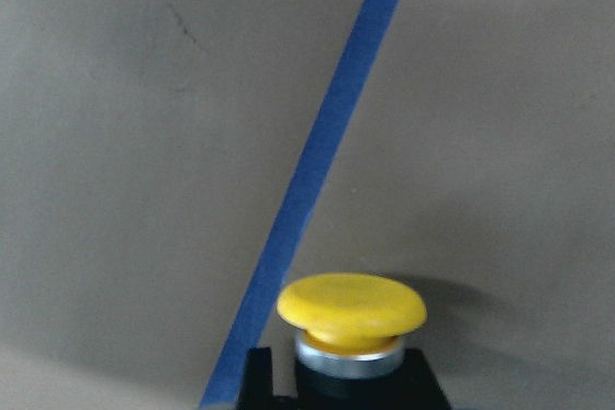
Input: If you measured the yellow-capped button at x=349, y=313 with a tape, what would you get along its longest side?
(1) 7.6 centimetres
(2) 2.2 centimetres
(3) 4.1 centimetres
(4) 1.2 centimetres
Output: 3
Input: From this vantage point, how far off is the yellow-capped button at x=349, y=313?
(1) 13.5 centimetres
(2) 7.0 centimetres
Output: 1
